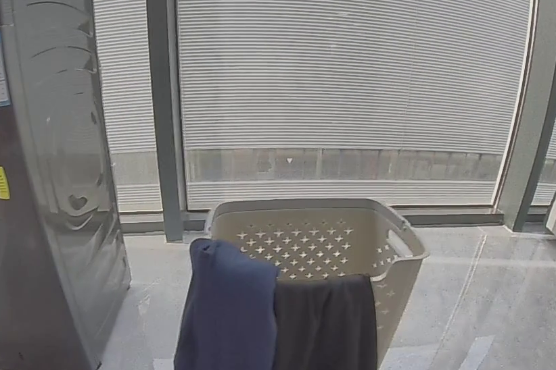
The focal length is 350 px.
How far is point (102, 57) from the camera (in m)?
1.094
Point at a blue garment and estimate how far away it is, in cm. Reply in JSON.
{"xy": [228, 321], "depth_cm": 50.8}
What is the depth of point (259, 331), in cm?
50.2
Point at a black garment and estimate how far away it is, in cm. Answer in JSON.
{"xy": [327, 339], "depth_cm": 55.0}
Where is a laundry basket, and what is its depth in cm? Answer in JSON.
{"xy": [313, 239], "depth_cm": 78.1}
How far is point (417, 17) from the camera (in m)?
1.074
